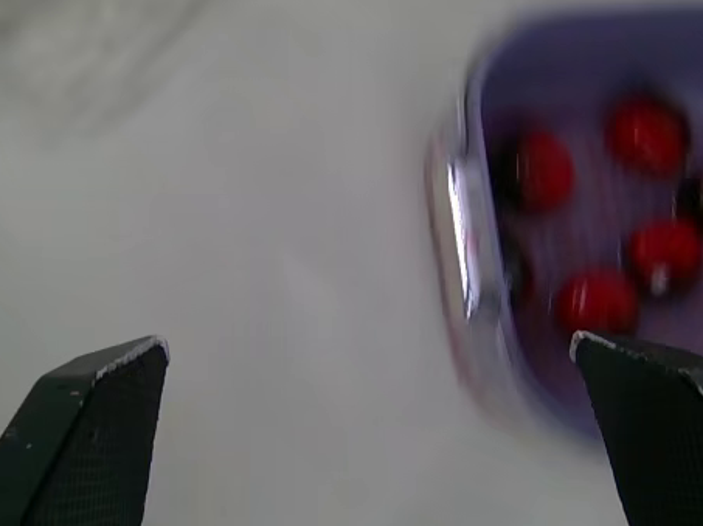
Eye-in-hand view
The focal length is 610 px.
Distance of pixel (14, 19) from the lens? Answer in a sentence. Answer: In this image, the depth of pixel (14, 19) is roughly 9.9 inches.
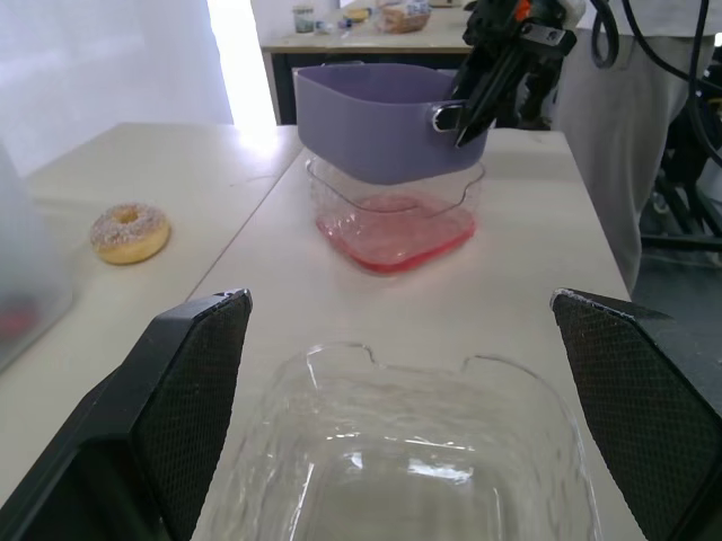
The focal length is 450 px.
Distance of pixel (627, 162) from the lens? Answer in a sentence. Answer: In this image, the depth of pixel (627, 162) is roughly 37.0 inches.
